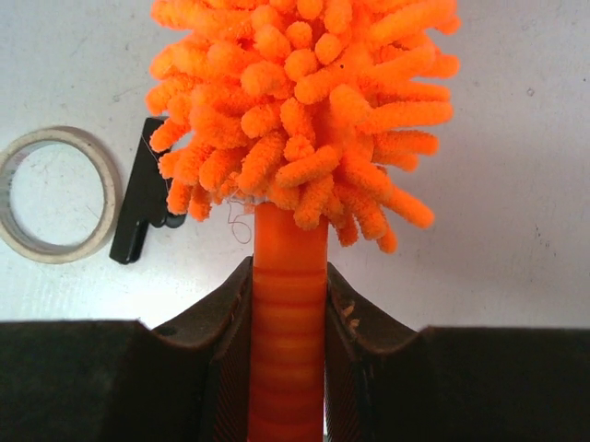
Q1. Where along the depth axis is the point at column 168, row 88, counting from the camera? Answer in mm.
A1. 106 millimetres

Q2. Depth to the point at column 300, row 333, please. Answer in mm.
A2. 111 millimetres

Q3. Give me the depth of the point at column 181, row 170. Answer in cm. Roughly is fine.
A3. 10 centimetres

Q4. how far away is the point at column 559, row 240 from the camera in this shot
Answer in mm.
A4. 234 millimetres

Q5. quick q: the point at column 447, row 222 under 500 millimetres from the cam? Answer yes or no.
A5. Yes

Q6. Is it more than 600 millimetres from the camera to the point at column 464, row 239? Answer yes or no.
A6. No

